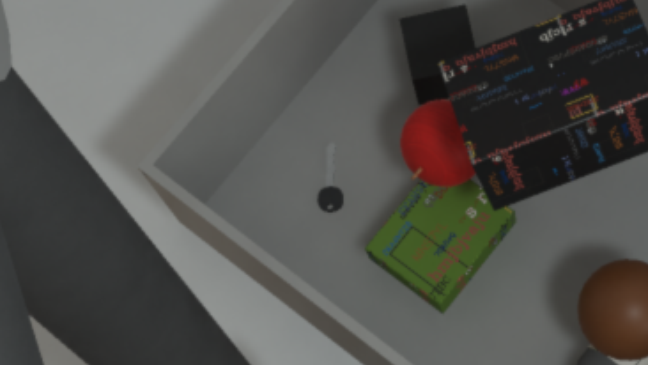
Compare the depth of point (477, 84) and point (163, 80). Which is farther?
point (163, 80)

How far into the scene is point (452, 96), counting from the camera, in cm? Leave out the unit.
107.4

please estimate depth for point (477, 25)
(in cm) Leave out the unit.
124.0

Estimate depth: point (275, 110). (in cm) Leave out the unit.
122.7

What distance is the box at (439, 240) from the camera at, in cm? Leave out the unit.
116.3

Point (540, 62) is how far from the camera, in cm? Leave out the unit.
106.5

Give the 3D distance separating point (452, 96) and the box at (439, 240). (in cm) Leave out the unit.
12.9

How much is the distance from point (477, 84) to point (275, 110), in cm? Leave out the unit.
20.3

